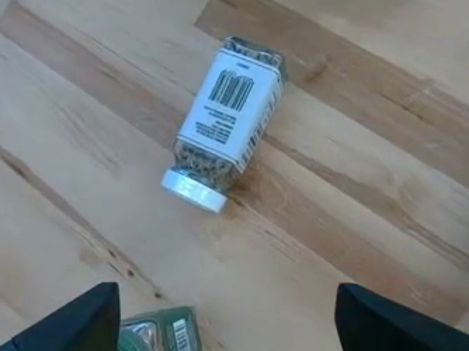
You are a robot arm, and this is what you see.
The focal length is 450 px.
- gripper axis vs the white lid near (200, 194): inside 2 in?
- Yes
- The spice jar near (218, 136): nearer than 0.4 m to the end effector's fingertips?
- Yes
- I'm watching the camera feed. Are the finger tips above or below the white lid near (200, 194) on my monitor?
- The finger tips appear below the white lid near (200, 194) in the photo.
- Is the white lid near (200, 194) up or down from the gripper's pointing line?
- In the gripper's own frame, the vertical direction toward the white lid near (200, 194) is down.
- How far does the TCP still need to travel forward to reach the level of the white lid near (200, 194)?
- In the pointing direction, the distance still to close between the jaws and the white lid near (200, 194) is 179 mm.
